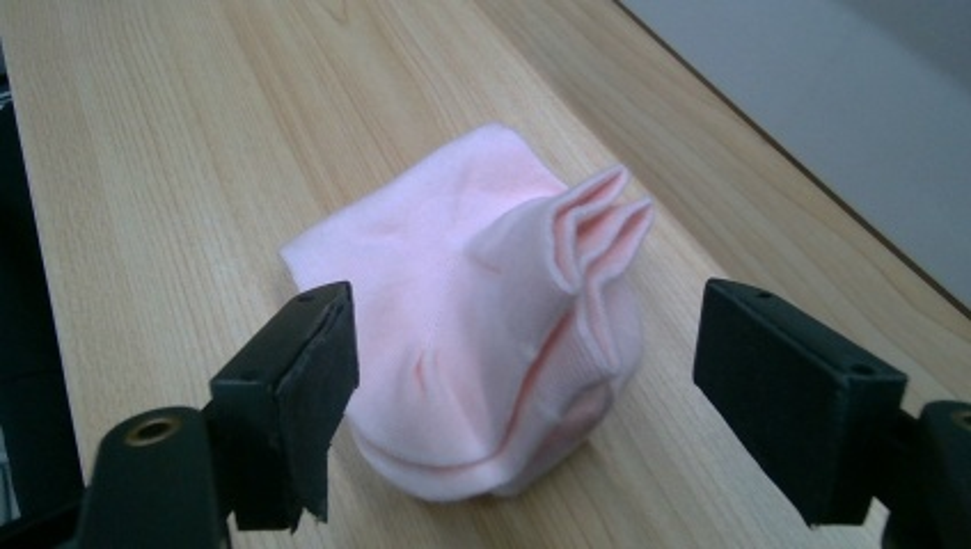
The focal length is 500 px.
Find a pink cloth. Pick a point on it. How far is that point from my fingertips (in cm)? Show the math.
Where the fingertips would meet: pixel (524, 303), depth ≈ 11.2 cm
Pink cloth: pixel (479, 309), depth ≈ 12.2 cm
Forward = object depth - fingertip depth = 12.2 - 11.2 = 1.0 cm
Right of the fingertips ≈ -1.0 cm
Down from the fingertips ≈ 0.2 cm
Total distance = sqrt(forward^2 + right^2 + down^2) = sqrt(1.0^2 + (-1.0)^2 + 0.2^2) = 1.4 cm
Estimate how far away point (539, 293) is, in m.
0.099
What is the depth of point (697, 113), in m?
0.186
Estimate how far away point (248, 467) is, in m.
0.063
